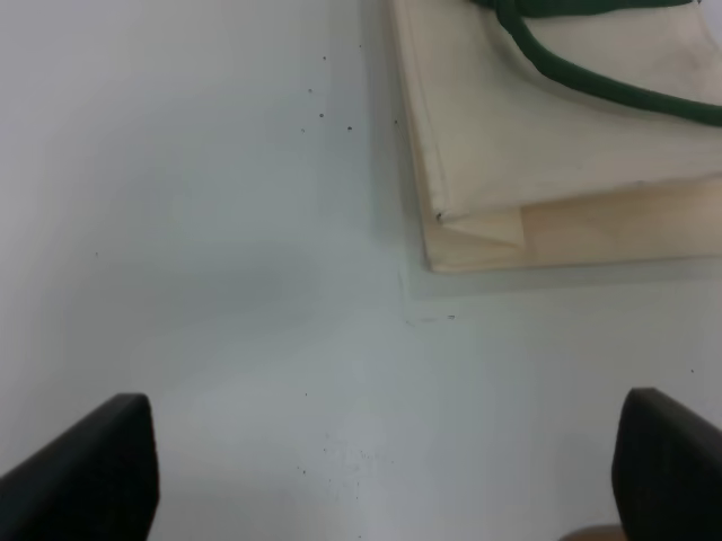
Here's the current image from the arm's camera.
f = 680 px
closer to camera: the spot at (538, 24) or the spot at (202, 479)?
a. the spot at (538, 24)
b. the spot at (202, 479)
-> b.
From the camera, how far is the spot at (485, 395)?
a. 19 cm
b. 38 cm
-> b.
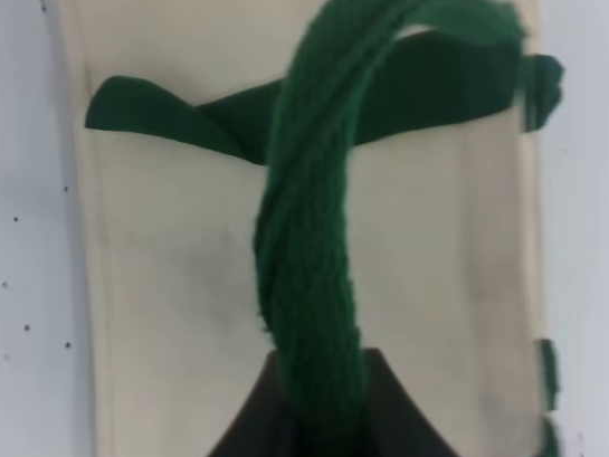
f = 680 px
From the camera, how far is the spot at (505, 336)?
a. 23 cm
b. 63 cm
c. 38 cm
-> c.
